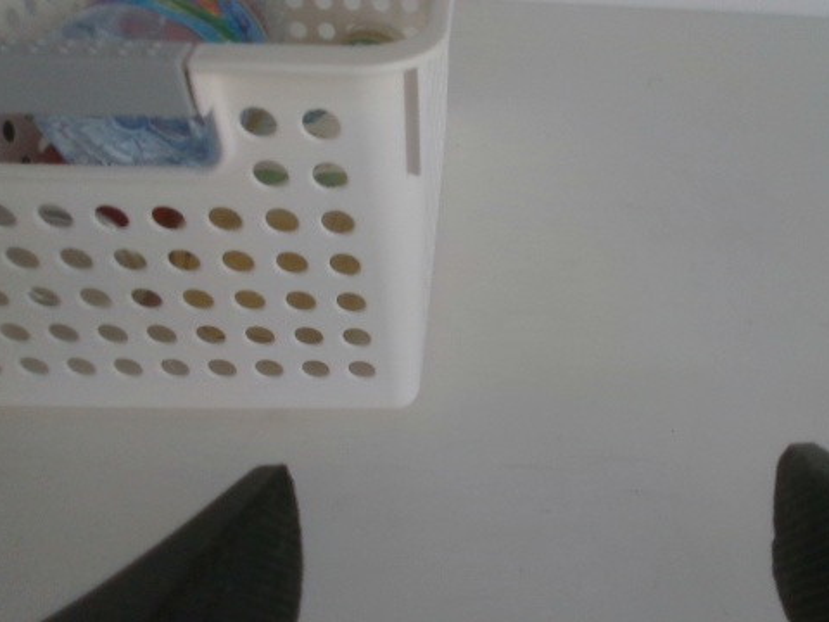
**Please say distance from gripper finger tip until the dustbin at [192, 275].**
~150mm.

